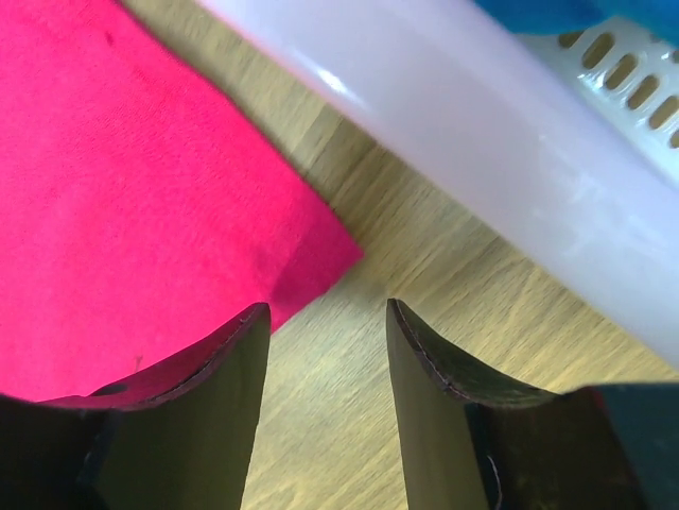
| the surface at (x=258, y=434) range from camera (m) | 0.19 |
| distance camera to the surface at (x=238, y=203) (m) | 0.15 |
| which nearer the surface at (x=249, y=167) or the surface at (x=321, y=457) | surface at (x=249, y=167) |
